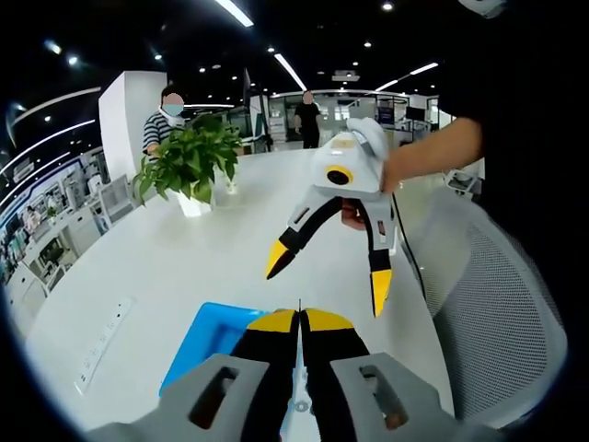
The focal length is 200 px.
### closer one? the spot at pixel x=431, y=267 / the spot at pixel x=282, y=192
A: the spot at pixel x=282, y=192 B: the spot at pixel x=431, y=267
B: the spot at pixel x=431, y=267

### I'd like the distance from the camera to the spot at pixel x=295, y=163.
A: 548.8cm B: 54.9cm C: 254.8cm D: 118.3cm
D: 118.3cm

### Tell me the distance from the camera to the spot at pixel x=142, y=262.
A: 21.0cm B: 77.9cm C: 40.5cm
C: 40.5cm

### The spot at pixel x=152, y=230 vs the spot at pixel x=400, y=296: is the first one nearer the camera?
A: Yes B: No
B: No

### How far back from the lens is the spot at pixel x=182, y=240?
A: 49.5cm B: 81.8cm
A: 49.5cm

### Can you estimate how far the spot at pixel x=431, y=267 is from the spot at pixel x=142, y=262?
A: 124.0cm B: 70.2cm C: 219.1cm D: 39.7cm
B: 70.2cm

